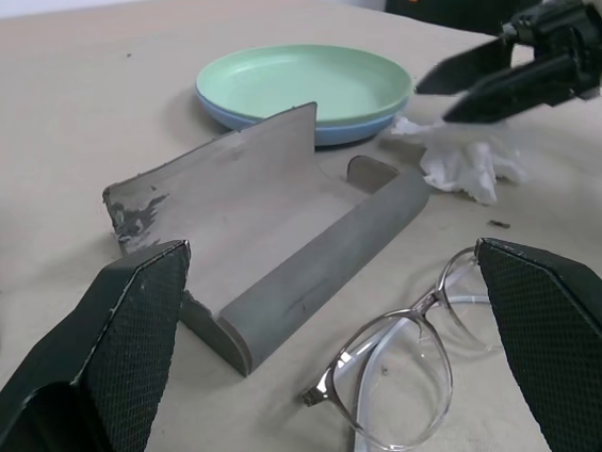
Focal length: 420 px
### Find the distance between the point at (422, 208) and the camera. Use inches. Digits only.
10.5

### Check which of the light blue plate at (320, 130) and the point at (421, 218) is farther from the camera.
light blue plate at (320, 130)

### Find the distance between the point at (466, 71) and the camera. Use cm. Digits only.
31.6

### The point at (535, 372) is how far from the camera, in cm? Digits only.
7.9

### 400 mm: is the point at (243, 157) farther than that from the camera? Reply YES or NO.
NO

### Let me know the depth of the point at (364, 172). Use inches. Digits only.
11.1

